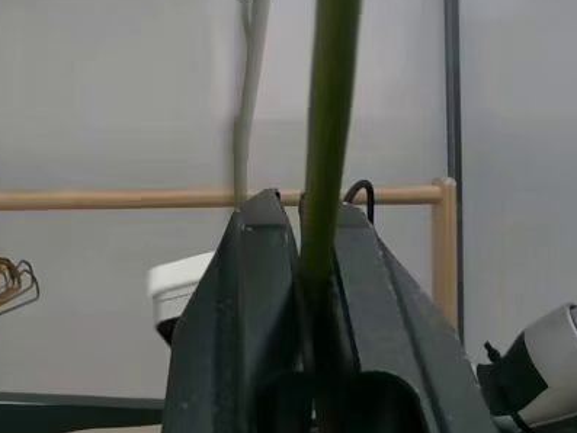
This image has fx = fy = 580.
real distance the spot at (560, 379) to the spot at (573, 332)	30mm.
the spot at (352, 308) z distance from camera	67mm.
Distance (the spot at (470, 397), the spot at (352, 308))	15mm.
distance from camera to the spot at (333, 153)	69mm.
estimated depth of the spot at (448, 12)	1343mm.
